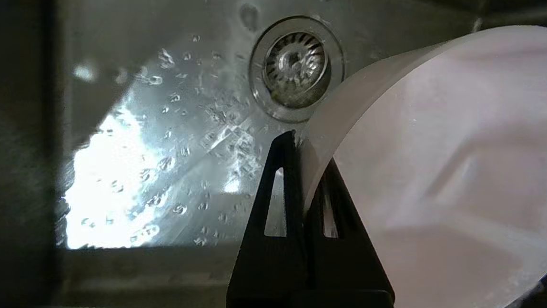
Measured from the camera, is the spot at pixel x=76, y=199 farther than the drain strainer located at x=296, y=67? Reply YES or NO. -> NO
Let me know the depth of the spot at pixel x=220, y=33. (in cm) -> 31.8
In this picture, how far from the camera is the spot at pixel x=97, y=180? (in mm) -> 311
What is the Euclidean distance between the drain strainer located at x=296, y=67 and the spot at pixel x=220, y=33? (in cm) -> 9.3
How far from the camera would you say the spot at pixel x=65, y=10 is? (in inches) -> 10.3
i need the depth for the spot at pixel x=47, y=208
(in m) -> 0.277
